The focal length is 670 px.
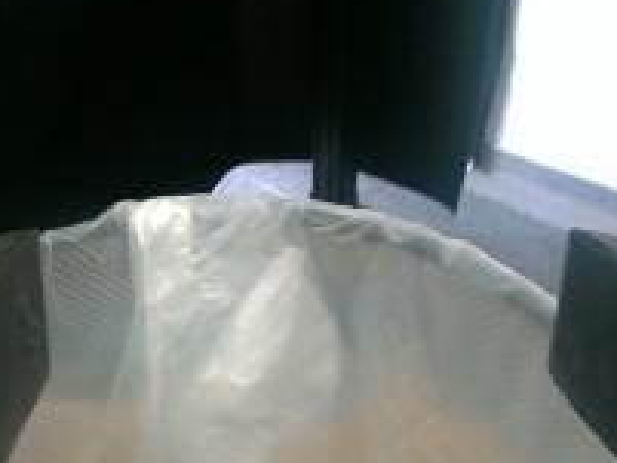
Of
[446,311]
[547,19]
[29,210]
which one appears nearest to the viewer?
[446,311]

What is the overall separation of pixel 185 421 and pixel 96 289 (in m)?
0.056

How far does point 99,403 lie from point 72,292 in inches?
1.61

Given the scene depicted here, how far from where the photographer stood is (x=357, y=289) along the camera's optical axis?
0.770 ft

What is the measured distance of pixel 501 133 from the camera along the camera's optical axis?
1.909m

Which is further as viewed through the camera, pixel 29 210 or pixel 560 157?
pixel 560 157

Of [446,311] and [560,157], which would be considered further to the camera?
[560,157]

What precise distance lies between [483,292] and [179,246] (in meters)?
0.103

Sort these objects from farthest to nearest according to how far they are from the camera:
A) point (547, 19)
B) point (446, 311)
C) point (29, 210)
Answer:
1. point (547, 19)
2. point (29, 210)
3. point (446, 311)

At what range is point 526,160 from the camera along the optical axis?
6.218 ft

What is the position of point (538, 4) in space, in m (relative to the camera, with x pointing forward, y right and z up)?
(1.661, 0.550, 0.548)

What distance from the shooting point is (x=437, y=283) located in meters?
0.223

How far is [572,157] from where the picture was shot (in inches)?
71.29

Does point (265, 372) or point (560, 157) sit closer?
point (265, 372)

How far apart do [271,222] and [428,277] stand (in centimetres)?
5.7

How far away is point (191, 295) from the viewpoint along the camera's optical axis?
0.768 ft

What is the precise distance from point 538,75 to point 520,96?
80mm

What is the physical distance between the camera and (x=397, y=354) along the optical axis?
0.768 feet

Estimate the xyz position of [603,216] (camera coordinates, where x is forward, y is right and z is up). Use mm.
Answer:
(1843, 771, 41)

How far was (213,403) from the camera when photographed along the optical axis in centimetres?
23.3

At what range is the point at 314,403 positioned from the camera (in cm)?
23.9

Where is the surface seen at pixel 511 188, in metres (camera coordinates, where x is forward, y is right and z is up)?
(1.994, 0.579, 0.125)
